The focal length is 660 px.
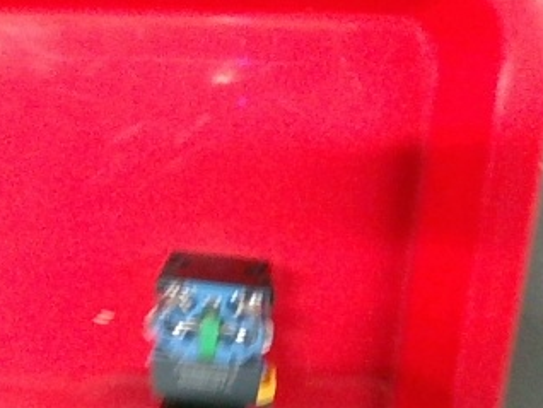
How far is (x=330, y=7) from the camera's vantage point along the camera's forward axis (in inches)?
7.61

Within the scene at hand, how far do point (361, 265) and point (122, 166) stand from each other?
0.082 meters

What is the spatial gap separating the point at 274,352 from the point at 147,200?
2.61 inches

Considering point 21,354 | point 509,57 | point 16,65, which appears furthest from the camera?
point 21,354

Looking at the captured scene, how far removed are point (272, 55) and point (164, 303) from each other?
0.079 metres

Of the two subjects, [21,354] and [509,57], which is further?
[21,354]

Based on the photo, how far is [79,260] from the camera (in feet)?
0.693

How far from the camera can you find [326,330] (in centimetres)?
21.9

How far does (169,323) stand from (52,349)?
5.6 cm

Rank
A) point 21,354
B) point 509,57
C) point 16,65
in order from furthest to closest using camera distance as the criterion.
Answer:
point 21,354 > point 16,65 > point 509,57

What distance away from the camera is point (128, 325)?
0.217m

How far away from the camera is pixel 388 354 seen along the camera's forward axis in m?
0.222

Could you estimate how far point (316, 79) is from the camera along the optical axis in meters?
0.200

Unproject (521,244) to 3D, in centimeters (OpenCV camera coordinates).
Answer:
(6.7, 1.1, 18.7)

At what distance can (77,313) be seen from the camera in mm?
216

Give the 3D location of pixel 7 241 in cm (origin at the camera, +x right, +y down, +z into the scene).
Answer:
(-8.6, 1.2, 20.9)

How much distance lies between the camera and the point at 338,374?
0.223 meters

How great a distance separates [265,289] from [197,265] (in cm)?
2.4

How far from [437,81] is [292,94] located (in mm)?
41

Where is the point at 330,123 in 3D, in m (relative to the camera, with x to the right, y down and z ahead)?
(0.017, -0.024, 0.203)

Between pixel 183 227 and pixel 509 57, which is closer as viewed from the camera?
pixel 509 57

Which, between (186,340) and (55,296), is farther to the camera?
(55,296)

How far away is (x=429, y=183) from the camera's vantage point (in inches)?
8.09
